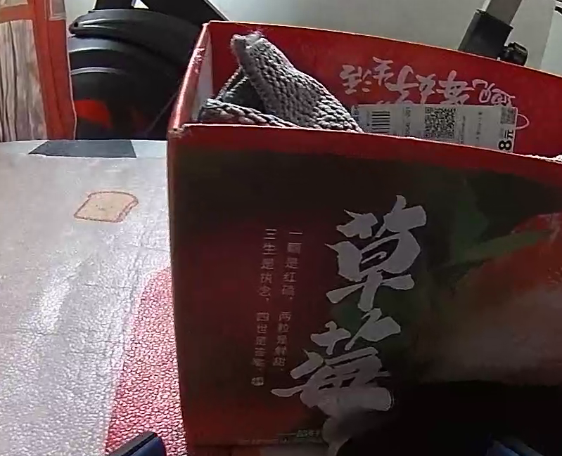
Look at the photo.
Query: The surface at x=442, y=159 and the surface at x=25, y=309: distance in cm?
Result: 21.6 cm
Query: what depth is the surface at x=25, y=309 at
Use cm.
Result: 24.8 cm
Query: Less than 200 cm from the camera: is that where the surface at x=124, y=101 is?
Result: yes
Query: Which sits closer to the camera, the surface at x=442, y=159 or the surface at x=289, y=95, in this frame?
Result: the surface at x=442, y=159
